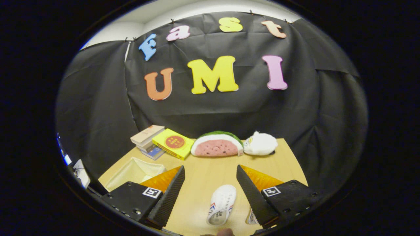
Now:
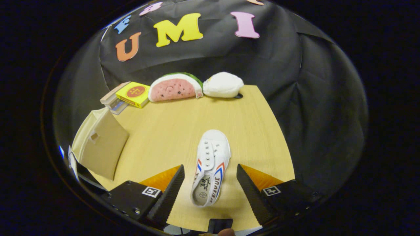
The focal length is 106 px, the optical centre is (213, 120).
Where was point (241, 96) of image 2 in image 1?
[274, 152]
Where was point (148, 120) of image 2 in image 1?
[196, 175]
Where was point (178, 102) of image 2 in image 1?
[221, 159]
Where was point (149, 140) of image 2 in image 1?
[204, 194]
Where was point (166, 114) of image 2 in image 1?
[214, 171]
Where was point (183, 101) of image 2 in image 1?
[226, 158]
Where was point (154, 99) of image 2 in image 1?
[198, 155]
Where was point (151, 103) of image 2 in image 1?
[193, 156]
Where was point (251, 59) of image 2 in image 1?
[279, 112]
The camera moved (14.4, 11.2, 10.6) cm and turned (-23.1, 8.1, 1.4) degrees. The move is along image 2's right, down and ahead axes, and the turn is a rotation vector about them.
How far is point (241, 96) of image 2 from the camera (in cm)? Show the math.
Match in image 1: (274, 152)
Lens distortion: too large to triangulate
Depth by eye ≈ 50.4 cm
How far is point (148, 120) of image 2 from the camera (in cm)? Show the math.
Match in image 1: (196, 175)
Lens distortion: too large to triangulate
Depth by eye ≈ 41.2 cm
